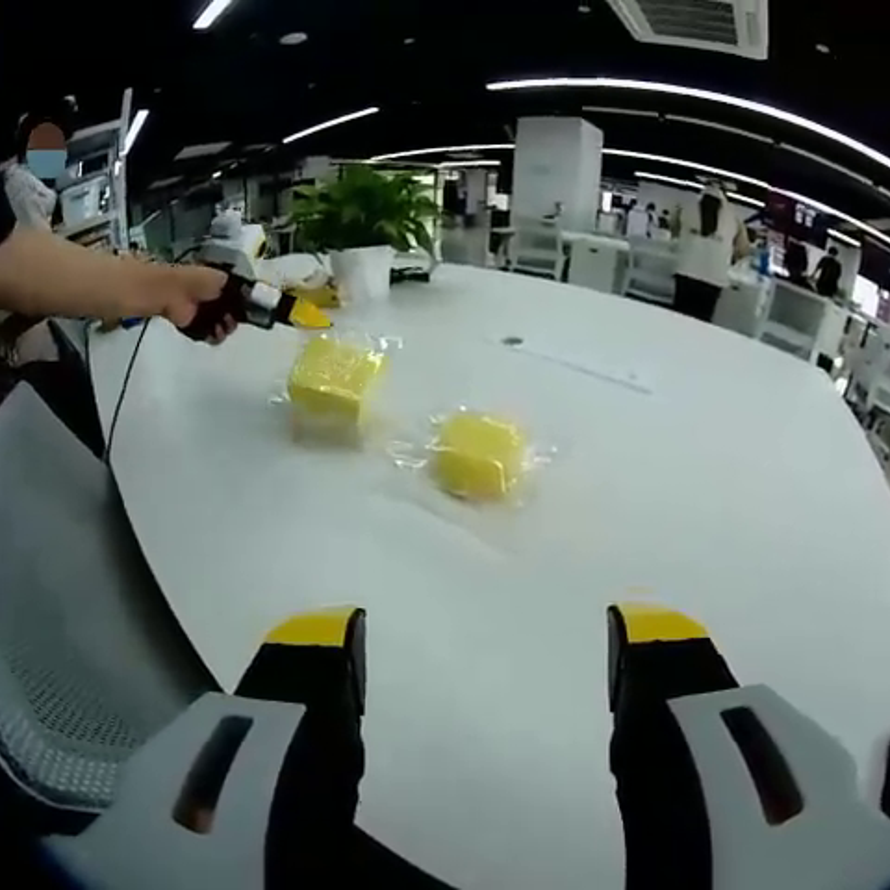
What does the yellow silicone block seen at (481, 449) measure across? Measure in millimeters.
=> 76
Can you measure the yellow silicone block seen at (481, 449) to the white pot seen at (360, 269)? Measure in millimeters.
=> 675
